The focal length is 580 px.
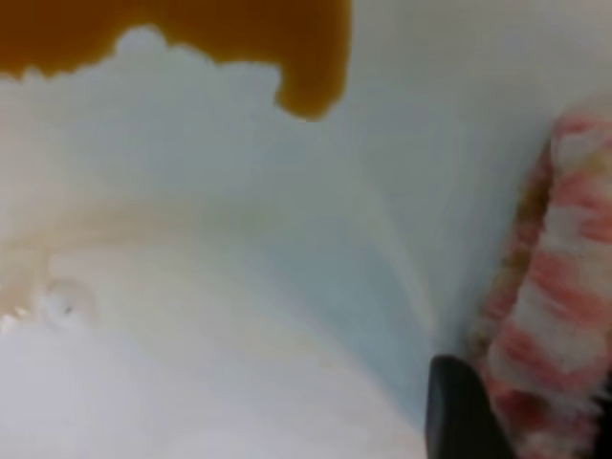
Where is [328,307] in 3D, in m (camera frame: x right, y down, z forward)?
(0.007, 0.014, 0.132)

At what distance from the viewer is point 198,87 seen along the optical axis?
122 millimetres

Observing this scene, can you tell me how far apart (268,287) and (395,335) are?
31 millimetres

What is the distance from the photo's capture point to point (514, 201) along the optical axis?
0.121m

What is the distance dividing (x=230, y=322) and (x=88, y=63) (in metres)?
0.064

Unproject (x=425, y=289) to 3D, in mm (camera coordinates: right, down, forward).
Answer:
(29, 9, 128)

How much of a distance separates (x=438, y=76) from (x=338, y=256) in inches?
1.67

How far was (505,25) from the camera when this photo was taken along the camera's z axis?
11.3 centimetres

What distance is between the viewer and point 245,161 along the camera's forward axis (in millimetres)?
125

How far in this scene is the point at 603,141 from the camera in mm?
95

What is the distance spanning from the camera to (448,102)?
11.8 centimetres

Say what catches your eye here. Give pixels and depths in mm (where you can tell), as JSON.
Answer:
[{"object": "rag", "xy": [549, 316]}, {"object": "puddle", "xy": [220, 37], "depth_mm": 119}]

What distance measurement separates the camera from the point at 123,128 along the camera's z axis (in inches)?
4.94

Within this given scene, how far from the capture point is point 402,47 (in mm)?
116
